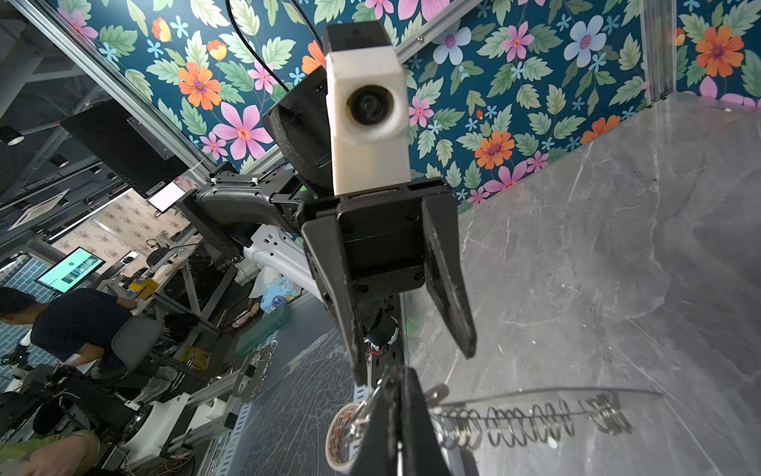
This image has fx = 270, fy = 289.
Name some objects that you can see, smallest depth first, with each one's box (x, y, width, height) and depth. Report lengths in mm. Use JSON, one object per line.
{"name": "black flat panel", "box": [61, 100, 126, 98], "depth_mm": 648}
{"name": "gray office chair", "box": [111, 316, 98, 68], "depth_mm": 2060}

